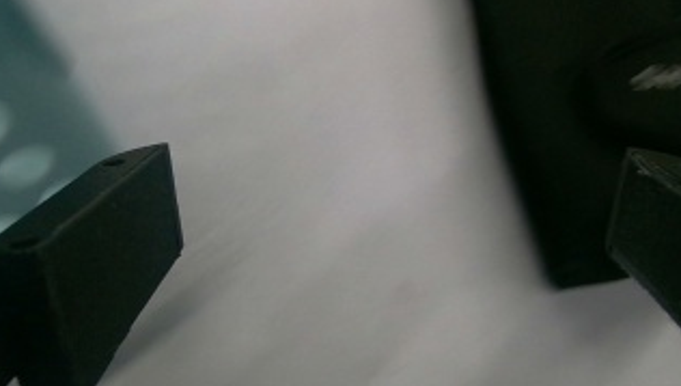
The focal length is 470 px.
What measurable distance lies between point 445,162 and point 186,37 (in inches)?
3.81

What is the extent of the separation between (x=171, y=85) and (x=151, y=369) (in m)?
0.085

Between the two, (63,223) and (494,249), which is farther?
(494,249)

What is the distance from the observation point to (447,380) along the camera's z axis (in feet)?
0.392

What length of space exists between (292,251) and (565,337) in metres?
0.079

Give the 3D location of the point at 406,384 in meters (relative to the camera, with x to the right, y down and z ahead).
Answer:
(0.017, 0.048, 0.118)

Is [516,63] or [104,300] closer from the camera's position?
[104,300]

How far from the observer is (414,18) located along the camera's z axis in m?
0.173

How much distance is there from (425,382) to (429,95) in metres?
0.090

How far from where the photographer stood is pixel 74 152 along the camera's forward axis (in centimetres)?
13.8

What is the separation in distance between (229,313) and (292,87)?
0.243 ft

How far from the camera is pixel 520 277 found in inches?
5.22

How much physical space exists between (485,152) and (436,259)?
0.042 metres

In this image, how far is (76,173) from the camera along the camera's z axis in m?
0.135

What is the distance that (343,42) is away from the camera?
0.541 feet

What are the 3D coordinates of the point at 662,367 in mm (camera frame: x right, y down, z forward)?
(88, 48, 124)

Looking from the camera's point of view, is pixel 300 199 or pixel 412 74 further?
pixel 412 74

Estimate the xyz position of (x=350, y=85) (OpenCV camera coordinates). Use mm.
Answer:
(3, -36, 157)

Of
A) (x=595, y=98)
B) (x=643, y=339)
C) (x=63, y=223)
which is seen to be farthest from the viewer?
(x=595, y=98)

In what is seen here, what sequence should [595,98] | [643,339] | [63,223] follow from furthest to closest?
1. [595,98]
2. [643,339]
3. [63,223]

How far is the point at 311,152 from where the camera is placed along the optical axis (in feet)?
0.475

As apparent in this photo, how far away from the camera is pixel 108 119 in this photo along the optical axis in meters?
0.144

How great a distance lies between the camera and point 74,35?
157 millimetres
